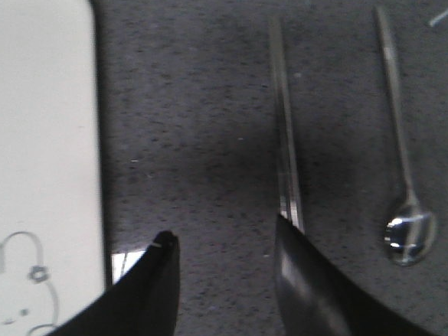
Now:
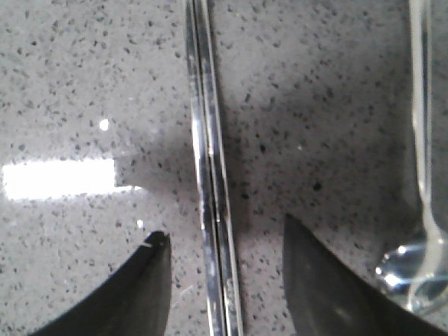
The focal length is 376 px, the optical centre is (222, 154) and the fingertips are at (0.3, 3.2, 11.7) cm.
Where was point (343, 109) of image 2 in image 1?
[358, 142]
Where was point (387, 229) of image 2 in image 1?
[389, 209]
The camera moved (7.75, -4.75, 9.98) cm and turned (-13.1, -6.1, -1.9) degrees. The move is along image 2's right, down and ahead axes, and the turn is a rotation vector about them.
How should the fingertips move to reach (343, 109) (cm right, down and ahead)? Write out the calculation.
Same point in image 1: (358, 142)
Lens distortion: small
With the camera's turn undone = (358, 142) rotated by (13.1, 6.1, 1.9) degrees = (413, 57)
Shift in x = 413 - 343 = 70 px
Pixels from centre = 413 - 222 = 191 px
Depth = (focal length × move right - pixels from centre × move ahead) / shift = (376 × 7.75 - 191 × 9.98) / 70 = (2914 - 1906.18) / 70 = 1007.82 / 70 = 14.4 cm
Right of the camera = (x - centre x) × depth / focal length = (343 - 222) × 14.4 / 376 = 4.6 cm
Down from the camera = (y - centre y) × depth / focal length = (109 - 154) × 14.4 / 376 = -1.7 cm
From the fingertips = (right, down, depth) - fingertips = (4.6, -1.7, 14.4) - (0.3, 3.2, 11.7) = (4.3, -4.9, 2.7) cm
If I closed now, would that point be between the fingertips? no
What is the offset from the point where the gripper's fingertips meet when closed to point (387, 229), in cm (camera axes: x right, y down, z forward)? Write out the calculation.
Same point in image 1: (389, 209)
Lens distortion: small
With the camera's turn undone = (389, 209) rotated by (13.1, 6.1, 1.9) degrees = (437, 130)
Shift in y = 130 - 229 = -99 px
Pixels from centre = 130 - 154 = -24 px
Depth = (focal length × move down - pixels from centre × move ahead) / shift = (376 × (-4.75) - (-24) × 9.98) / (-99) = (-1786 - (-239.52)) / (-99) = -1546.48 / (-99) = 15.6 cm
Right of the camera = (x - centre x) × depth / focal length = (387 - 222) × 15.6 / 376 = 6.8 cm
Down from the camera = (y - centre y) × depth / focal length = (229 - 154) × 15.6 / 376 = 3.1 cm
From the fingertips = (right, down, depth) - fingertips = (6.8, 3.1, 15.6) - (0.3, 3.2, 11.7) = (6.5, -0.1, 3.9) cm
If I closed now, would that point be between the fingertips? no
